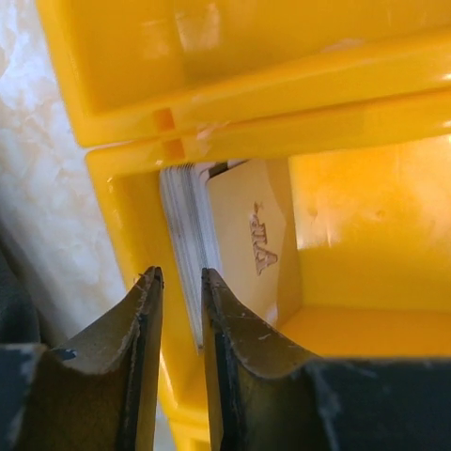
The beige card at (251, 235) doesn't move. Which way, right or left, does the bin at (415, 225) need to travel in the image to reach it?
left
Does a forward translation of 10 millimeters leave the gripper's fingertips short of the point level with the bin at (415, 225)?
yes
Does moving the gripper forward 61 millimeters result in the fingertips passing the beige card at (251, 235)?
yes
